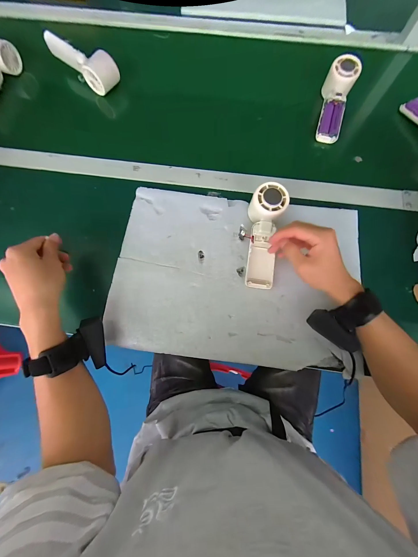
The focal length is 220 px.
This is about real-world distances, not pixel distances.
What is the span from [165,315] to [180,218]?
17.2 centimetres

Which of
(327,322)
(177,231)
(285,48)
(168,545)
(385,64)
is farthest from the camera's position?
(385,64)

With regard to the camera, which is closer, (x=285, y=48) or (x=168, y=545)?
(x=168, y=545)

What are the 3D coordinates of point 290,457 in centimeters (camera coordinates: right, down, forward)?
(10.1, 22.2, 27.7)

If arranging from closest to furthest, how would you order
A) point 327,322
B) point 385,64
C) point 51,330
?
point 51,330 → point 327,322 → point 385,64

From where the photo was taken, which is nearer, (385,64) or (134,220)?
(134,220)

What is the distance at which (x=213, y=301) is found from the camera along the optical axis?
1.171ft

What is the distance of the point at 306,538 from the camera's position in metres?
0.18

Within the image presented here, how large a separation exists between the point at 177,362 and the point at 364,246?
1.524 feet

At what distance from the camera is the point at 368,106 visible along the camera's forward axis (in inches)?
25.21

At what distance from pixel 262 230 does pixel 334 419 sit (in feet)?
3.36

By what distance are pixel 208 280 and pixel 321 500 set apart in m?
0.28

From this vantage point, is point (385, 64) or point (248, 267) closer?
point (248, 267)

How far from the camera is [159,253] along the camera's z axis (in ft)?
1.25

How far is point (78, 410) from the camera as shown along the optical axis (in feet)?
0.95

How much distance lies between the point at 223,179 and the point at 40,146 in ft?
1.70

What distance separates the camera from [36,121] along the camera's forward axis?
561 mm

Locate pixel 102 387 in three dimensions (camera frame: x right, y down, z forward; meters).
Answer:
(-0.333, 0.343, 0.700)

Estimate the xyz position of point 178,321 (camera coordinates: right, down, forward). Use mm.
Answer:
(-49, 69, 354)

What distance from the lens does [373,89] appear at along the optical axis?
605mm

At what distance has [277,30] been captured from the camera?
0.54 metres

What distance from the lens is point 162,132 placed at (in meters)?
0.58

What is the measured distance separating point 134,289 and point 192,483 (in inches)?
10.19
